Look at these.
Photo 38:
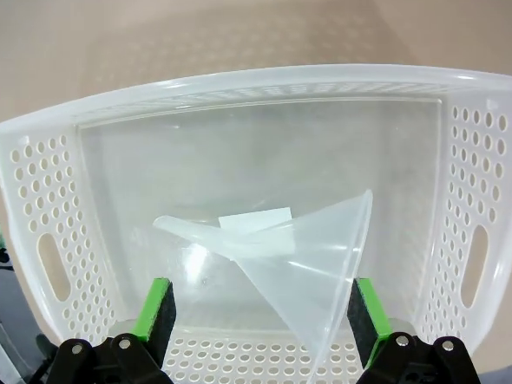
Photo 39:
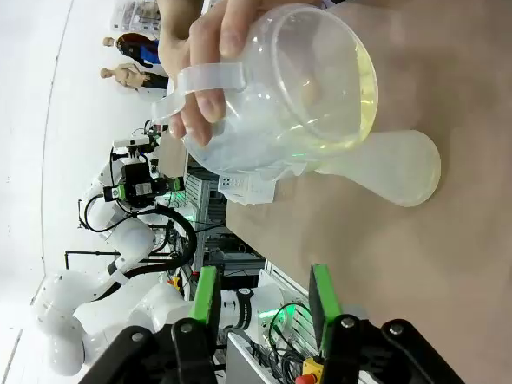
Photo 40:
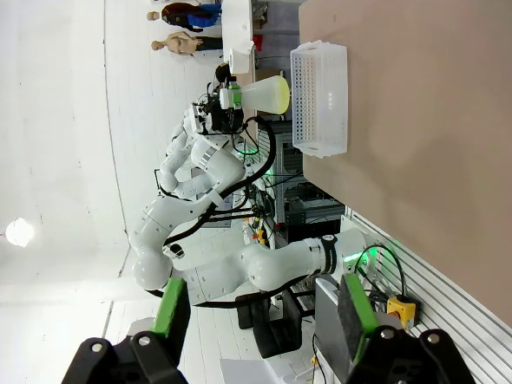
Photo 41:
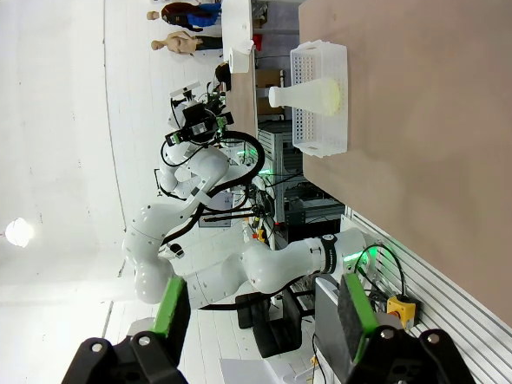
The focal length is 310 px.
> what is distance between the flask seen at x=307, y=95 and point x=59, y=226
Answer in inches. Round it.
219 in
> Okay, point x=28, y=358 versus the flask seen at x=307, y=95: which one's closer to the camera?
the flask seen at x=307, y=95
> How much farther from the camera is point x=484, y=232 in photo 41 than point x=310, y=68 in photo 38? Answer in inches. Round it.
10 in
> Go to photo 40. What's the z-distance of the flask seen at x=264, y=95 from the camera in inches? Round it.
31 in
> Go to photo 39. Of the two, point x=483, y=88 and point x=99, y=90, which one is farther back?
point x=99, y=90
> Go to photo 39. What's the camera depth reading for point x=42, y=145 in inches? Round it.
153 in
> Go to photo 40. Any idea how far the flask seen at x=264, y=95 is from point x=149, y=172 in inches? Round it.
176 in
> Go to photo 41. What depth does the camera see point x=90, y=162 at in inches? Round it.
181 in
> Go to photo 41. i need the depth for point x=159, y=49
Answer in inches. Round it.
165 in
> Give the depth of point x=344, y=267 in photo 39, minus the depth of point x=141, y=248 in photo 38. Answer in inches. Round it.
11 in
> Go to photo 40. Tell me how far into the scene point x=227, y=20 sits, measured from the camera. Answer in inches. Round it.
80 in
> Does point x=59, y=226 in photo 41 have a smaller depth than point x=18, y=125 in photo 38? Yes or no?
no
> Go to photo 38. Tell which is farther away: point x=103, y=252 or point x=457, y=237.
point x=103, y=252
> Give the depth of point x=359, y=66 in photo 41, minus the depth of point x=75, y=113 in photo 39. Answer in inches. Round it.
-131 in
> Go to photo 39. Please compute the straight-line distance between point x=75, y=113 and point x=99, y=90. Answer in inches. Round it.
20 in
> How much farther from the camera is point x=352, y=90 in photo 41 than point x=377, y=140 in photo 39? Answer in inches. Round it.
14 in
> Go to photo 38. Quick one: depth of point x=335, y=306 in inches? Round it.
9 in
